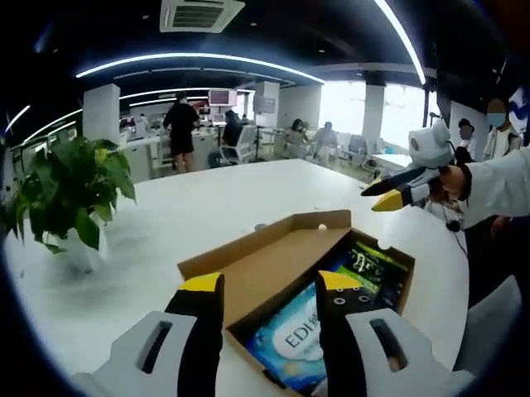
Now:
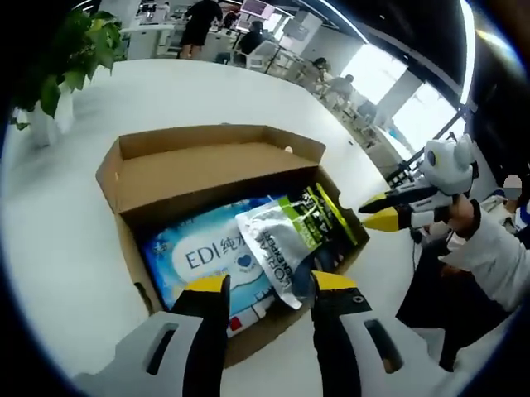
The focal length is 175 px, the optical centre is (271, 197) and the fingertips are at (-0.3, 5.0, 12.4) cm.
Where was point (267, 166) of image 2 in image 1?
[317, 250]
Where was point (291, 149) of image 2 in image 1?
[324, 225]
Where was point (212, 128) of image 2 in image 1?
[252, 237]
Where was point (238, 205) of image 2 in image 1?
[309, 288]
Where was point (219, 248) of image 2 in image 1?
[309, 324]
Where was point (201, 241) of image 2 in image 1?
[293, 325]
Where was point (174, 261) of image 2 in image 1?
[277, 348]
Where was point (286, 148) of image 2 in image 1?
[320, 226]
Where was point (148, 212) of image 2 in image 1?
[244, 320]
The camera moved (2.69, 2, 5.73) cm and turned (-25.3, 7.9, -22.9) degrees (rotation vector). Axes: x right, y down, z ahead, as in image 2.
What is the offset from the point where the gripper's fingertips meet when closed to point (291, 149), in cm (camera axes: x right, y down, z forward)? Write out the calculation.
Same point in image 1: (324, 225)
Lens distortion: too large to triangulate
Depth: about 32.9 cm
Right of the camera: about 3.8 cm
Down from the camera: about -9.3 cm
From the fingertips = (right, down, depth) - fingertips = (3.8, -9.3, 32.9) - (-0.3, 5.0, 12.4) = (4.1, -14.3, 20.5) cm
Between the fingers? no
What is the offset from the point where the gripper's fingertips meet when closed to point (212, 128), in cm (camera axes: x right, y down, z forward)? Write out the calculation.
Same point in image 1: (252, 237)
Lens distortion: too large to triangulate
Depth: about 28.2 cm
Right of the camera: about -10.5 cm
Down from the camera: about -12.2 cm
From the fingertips = (right, down, depth) - fingertips = (-10.5, -12.2, 28.2) - (-0.3, 5.0, 12.4) = (-10.2, -17.2, 15.8) cm
Between the fingers? no
